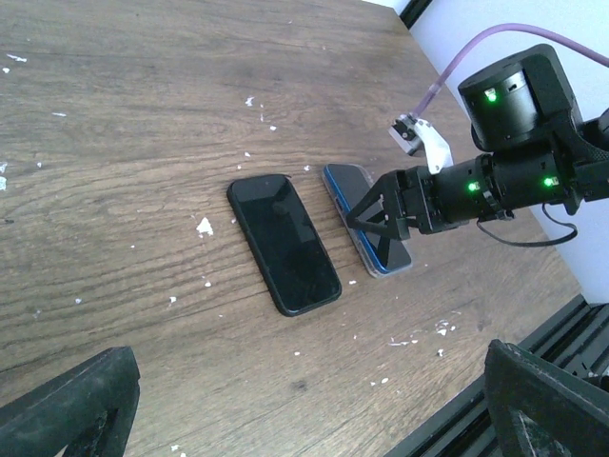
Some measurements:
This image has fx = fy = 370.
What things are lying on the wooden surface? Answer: two flat phone-like slabs and small white flecks
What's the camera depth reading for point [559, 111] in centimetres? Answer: 27.7 centimetres
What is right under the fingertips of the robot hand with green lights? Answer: a thin slab with a blue edge
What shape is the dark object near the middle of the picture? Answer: It is a flat rectangle with rounded corners.
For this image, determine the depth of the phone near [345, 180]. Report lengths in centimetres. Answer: 46.2 centimetres
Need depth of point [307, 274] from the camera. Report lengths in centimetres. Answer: 37.6 centimetres
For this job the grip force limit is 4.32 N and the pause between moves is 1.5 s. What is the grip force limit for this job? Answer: The grip force limit is 4.32 N.
